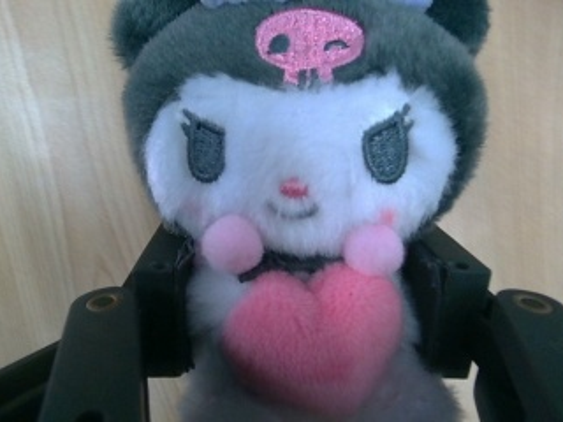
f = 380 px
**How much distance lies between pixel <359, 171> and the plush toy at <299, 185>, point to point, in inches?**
0.4

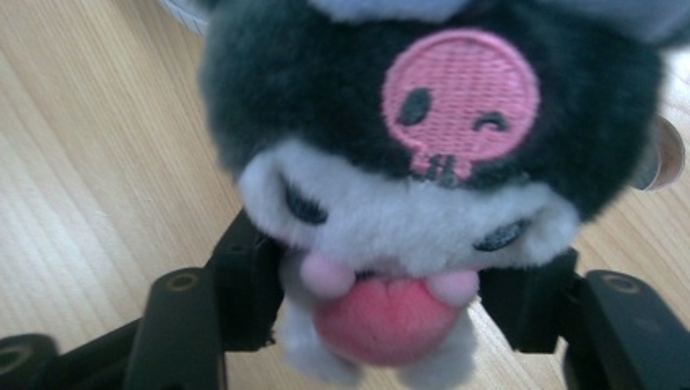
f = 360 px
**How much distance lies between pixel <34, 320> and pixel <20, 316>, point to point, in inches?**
0.3

